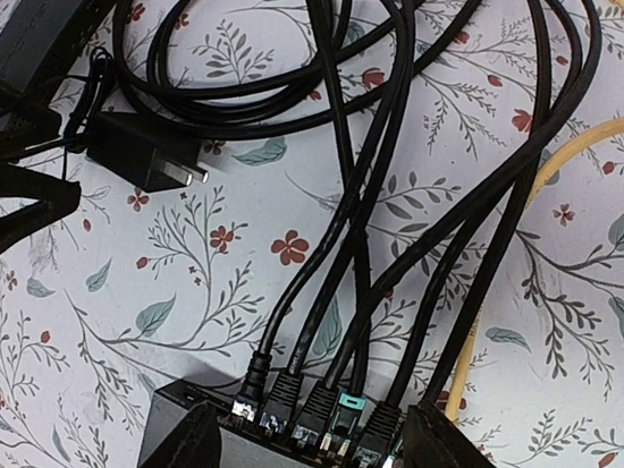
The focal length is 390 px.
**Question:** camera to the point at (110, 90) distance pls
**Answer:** 21.1 cm

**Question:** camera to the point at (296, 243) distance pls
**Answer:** 18.1 cm

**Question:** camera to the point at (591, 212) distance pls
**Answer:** 15.4 cm

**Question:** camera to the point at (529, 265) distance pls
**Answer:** 15.9 cm

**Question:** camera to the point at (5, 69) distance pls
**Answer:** 21.4 cm

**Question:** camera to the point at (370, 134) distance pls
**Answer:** 15.8 cm

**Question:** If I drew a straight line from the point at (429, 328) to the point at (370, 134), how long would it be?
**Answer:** 8.9 cm

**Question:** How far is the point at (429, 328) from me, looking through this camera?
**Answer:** 16.6 cm

